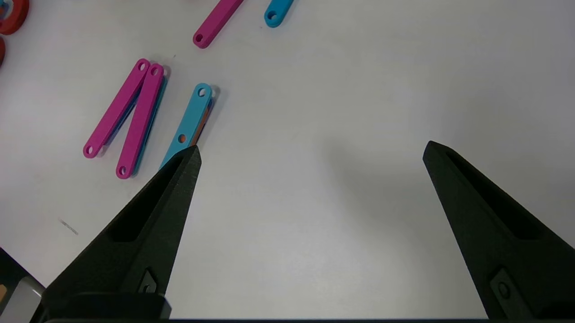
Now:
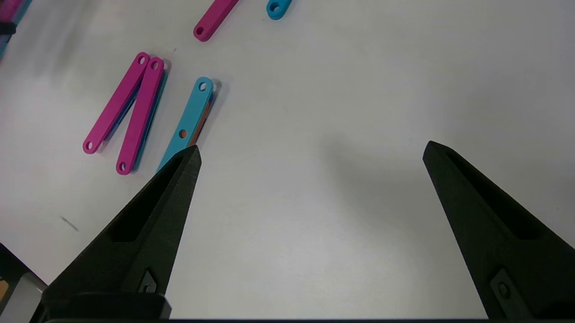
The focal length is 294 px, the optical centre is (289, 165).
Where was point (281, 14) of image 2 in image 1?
[279, 21]
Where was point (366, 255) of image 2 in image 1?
[362, 256]
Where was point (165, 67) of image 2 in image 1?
[165, 73]
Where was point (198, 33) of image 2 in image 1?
[198, 40]
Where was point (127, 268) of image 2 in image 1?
on the gripper
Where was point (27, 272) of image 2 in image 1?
[25, 275]
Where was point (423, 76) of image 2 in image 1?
[416, 82]
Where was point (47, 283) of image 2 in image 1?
[46, 286]
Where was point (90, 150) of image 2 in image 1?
[90, 154]
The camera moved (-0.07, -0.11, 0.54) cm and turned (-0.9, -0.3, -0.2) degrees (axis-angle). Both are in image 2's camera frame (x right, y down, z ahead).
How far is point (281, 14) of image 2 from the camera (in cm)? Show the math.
Same point in image 1: (279, 21)
Lens distortion: small
Without the rotation = (279, 21) rotated by (0.9, 0.3, 0.2) degrees = (281, 15)
Disparity in y = 15 - 14 = 1 px, too small to triangulate
Estimated depth ≈ 27.9 cm
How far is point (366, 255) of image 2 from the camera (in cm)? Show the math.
Same point in image 1: (362, 256)
Lens distortion: small
Without the rotation = (362, 256) rotated by (0.9, 0.3, 0.2) degrees = (363, 251)
Disparity in y = 251 - 255 = -4 px, too small to triangulate
Estimated depth ≈ 22.8 cm
